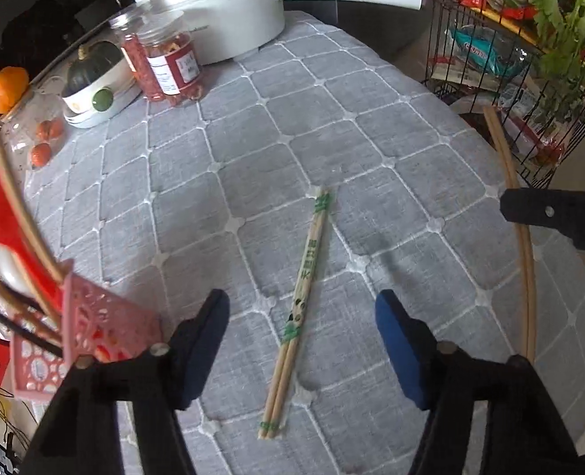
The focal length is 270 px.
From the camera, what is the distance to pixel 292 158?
237 mm

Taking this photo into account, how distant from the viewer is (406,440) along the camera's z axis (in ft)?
0.419

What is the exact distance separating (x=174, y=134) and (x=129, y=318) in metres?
0.213

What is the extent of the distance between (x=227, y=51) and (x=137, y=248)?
0.282 m

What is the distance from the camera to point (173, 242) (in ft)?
0.707

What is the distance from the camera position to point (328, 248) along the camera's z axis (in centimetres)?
19.5

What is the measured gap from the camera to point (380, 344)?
0.162 metres

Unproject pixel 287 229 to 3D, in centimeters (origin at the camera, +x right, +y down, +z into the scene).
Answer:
(-0.4, -0.6, 20.8)

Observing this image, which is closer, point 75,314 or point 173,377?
point 173,377

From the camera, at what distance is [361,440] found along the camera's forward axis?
0.441 feet

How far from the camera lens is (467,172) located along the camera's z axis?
8.06 inches

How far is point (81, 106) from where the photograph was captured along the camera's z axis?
26.7 centimetres

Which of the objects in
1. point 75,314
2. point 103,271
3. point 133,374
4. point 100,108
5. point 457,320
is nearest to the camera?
point 133,374

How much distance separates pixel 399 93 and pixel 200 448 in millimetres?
380

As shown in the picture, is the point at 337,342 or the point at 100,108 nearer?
the point at 337,342

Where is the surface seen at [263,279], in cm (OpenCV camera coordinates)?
(-2.1, 3.0, 19.3)

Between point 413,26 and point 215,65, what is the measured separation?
2.962ft

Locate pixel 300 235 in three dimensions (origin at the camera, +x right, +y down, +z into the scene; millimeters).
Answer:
(6, -2, 204)

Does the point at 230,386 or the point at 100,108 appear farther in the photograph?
the point at 100,108

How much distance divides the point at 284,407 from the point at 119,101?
411 mm

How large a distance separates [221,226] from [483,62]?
39.4 cm

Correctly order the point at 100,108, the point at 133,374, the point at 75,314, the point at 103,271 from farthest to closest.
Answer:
the point at 100,108 > the point at 103,271 > the point at 75,314 > the point at 133,374

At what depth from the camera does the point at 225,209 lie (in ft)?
0.731
